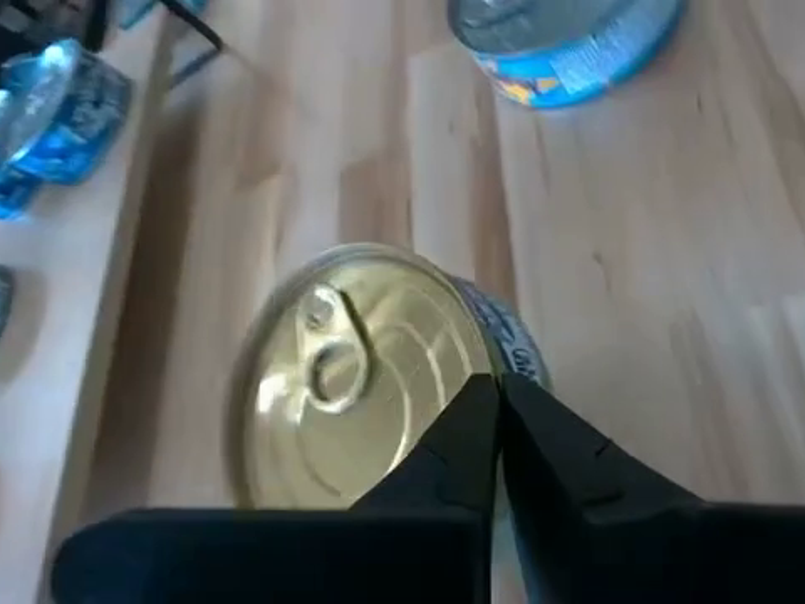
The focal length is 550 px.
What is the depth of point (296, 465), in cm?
13.4
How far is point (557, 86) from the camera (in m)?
0.195
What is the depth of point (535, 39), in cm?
18.8
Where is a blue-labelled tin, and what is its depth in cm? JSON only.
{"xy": [69, 118], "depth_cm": 30.7}
